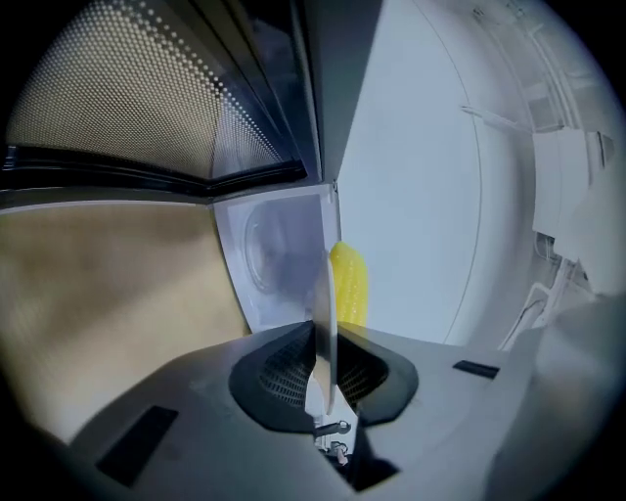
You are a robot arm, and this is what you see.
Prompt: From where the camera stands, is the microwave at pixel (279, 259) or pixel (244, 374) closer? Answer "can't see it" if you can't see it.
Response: Pixel (244, 374)

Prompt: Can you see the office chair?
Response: No

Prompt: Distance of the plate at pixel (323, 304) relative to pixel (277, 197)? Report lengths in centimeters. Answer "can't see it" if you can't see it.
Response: Roughly 18.7 cm

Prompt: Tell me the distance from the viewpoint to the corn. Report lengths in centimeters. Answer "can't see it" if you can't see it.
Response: Roughly 11.7 cm

